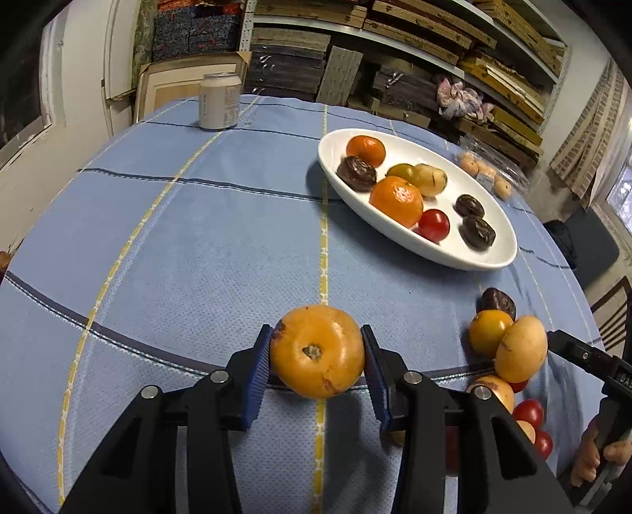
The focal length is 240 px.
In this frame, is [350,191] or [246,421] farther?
[350,191]

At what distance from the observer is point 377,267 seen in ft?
0.612

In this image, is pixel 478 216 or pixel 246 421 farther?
pixel 478 216

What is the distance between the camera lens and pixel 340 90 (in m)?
1.039

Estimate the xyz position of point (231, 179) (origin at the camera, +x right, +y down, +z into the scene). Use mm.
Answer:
(-87, -91, 223)

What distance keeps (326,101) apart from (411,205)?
125.1 cm

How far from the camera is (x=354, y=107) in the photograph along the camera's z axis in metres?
1.084

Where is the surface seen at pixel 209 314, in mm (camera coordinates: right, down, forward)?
(-65, 28, 135)

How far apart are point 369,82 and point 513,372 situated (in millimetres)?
1459

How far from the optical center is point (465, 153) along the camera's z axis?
389 mm

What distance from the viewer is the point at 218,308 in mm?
139

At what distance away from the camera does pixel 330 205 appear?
0.225 meters

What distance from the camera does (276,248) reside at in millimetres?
178

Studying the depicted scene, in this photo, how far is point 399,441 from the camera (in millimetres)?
99

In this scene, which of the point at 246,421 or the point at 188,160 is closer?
the point at 246,421

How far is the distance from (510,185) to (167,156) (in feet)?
2.053

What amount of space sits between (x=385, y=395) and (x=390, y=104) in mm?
1391
